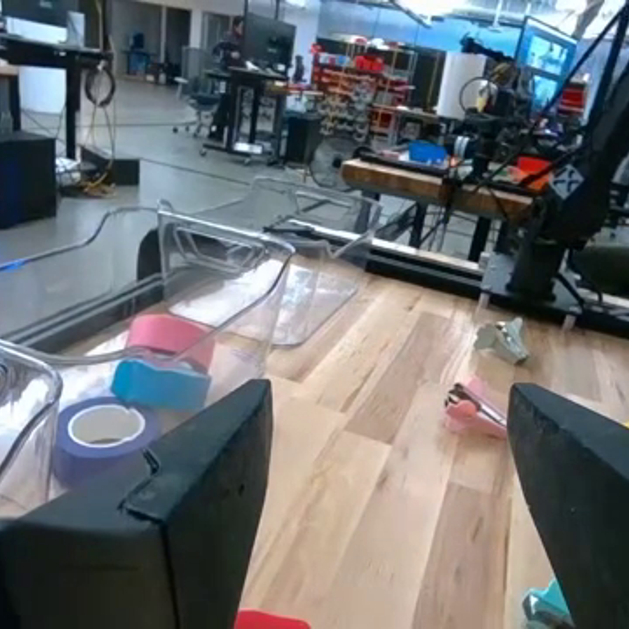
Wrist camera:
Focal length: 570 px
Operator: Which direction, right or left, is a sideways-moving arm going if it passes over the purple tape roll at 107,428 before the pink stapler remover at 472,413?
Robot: right
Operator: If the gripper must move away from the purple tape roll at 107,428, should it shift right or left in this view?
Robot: right
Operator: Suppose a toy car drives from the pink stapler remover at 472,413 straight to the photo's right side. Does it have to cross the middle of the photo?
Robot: no
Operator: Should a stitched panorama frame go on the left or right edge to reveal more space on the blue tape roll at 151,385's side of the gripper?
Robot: left
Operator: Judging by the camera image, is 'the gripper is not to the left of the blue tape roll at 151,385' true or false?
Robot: true
